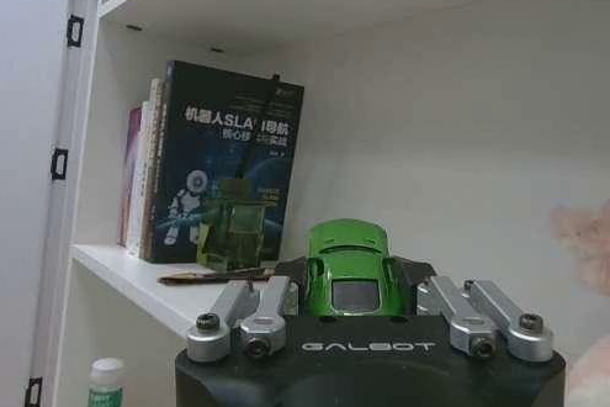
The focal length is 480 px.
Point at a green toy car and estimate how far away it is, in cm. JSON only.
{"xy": [349, 260], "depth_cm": 19.8}
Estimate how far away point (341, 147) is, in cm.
63.4
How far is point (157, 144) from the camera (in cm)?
62.1
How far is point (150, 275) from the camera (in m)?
0.543
